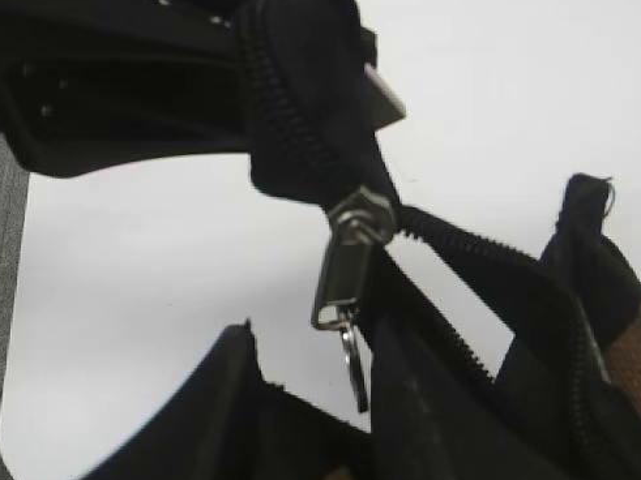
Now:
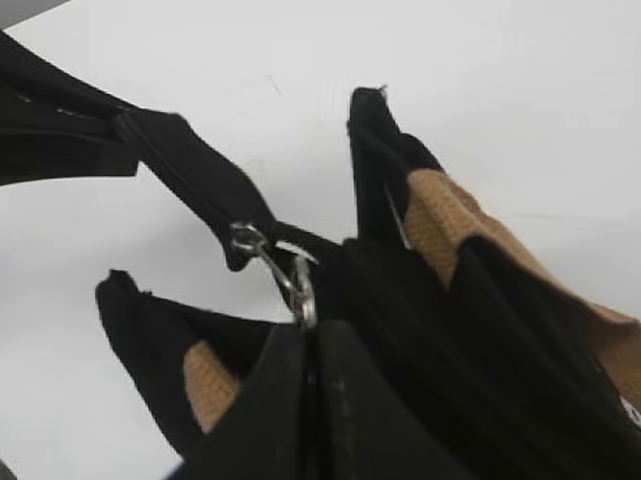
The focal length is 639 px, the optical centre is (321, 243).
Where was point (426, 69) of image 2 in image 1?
[545, 140]
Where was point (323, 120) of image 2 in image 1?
[422, 173]
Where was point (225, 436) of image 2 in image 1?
on the gripper
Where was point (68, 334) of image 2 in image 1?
[107, 354]
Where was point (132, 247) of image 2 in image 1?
[193, 270]
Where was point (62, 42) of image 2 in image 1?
hidden
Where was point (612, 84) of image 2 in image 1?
out of view
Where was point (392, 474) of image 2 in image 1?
on the gripper
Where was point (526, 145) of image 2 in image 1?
out of view
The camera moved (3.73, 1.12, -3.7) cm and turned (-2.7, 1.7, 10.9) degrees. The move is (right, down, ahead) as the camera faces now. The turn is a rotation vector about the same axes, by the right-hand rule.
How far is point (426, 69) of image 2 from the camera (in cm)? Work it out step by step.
Match in image 1: (545, 140)
Lens distortion: small
Corrected for the turn = (545, 140) rotated by (2.7, -1.7, -10.9) degrees = (500, 71)
Shift in x = 500 - 426 = 74 px
Pixels from centre = 500 - 321 = 179 px
Depth = (focal length * move right - pixels from centre * move ahead) / shift = (639 * 3.73 - 179 * (-3.7)) / 74 = (2383.47 - (-662.3)) / 74 = 3045.77 / 74 = 41.2 cm
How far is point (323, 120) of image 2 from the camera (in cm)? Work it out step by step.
Match in image 1: (422, 173)
Lens distortion: small
Corrected for the turn = (422, 173) rotated by (2.7, -1.7, -10.9) degrees = (385, 127)
Shift in x = 385 - 323 = 62 px
Pixels from centre = 385 - 321 = 64 px
Depth = (focal length * move right - pixels from centre * move ahead) / shift = (639 * 3.73 - 64 * (-3.7)) / 62 = (2383.47 - (-236.8)) / 62 = 2620.27 / 62 = 42.3 cm
